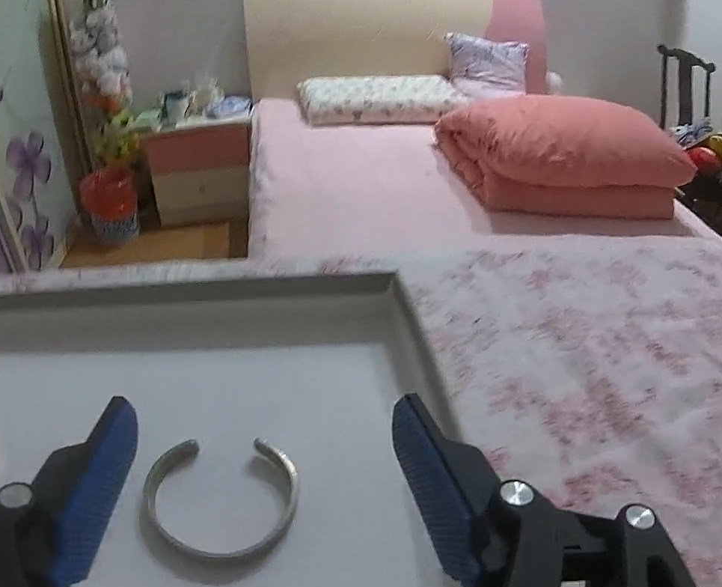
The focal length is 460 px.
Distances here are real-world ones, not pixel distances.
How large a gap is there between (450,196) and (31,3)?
1844 millimetres

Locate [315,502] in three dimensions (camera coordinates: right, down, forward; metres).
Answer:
(-0.017, 0.091, 0.186)

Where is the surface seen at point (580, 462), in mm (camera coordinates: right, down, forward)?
(117, 84, 207)

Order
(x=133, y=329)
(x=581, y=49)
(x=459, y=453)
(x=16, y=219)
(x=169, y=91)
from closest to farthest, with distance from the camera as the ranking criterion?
(x=459, y=453) → (x=133, y=329) → (x=16, y=219) → (x=169, y=91) → (x=581, y=49)

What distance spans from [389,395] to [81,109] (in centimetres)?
225.2

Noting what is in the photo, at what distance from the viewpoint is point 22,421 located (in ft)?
0.652

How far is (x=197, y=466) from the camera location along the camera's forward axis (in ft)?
0.639

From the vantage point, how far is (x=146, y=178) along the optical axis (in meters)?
1.887

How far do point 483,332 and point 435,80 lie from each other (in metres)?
1.906

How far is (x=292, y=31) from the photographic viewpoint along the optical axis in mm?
1791

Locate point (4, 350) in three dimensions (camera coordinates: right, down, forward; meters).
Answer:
(-0.235, 0.040, 0.239)

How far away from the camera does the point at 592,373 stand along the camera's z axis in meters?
0.259

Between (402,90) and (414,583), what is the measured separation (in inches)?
73.11

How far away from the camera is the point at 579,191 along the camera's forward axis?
1.095m

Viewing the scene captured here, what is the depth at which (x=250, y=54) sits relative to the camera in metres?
1.812

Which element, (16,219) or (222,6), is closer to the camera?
(16,219)

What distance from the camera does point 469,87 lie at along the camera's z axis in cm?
186.7

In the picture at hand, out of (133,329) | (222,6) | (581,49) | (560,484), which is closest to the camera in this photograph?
(560,484)

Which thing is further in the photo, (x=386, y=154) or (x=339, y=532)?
(x=386, y=154)

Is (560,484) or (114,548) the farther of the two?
(560,484)

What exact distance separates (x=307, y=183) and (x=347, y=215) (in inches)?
8.37

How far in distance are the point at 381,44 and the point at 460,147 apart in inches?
35.10

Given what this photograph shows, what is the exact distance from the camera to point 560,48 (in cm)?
208.1
